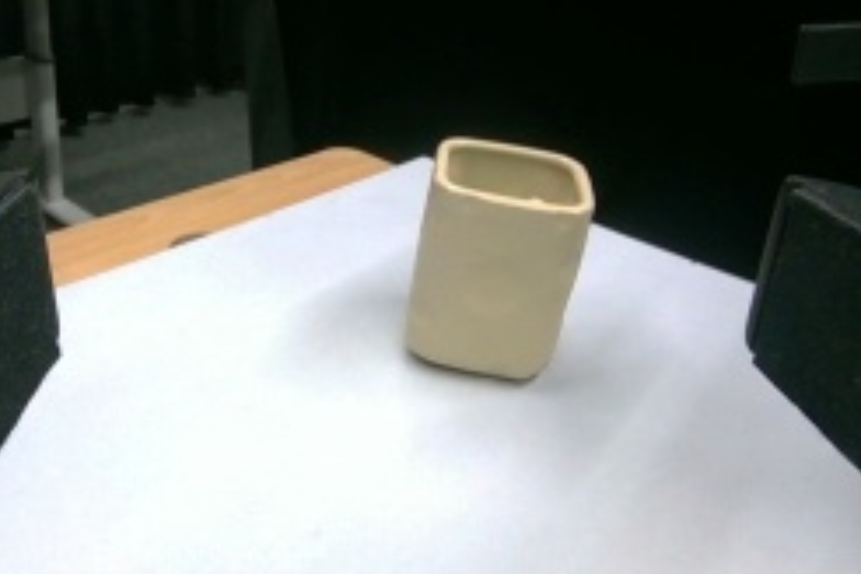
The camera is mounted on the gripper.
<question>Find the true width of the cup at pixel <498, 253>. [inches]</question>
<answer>About 3.2 in</answer>
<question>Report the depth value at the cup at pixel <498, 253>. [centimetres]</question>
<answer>About 37.5 cm</answer>
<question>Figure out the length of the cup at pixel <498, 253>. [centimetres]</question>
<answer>About 12.8 cm</answer>
